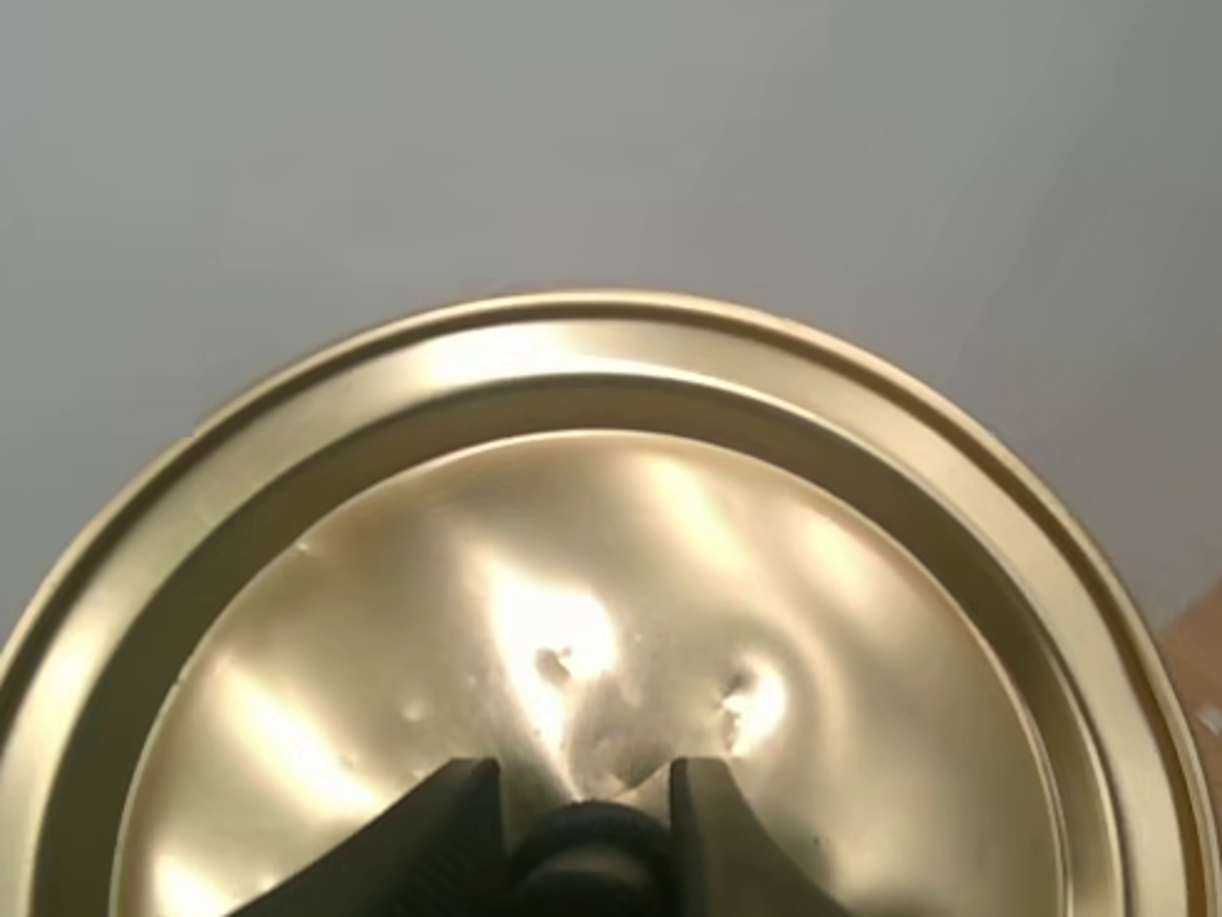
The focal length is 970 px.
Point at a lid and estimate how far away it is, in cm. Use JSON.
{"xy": [584, 538], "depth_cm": 14.4}
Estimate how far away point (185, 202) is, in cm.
23.7
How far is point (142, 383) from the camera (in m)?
0.254
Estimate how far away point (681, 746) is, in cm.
14.0
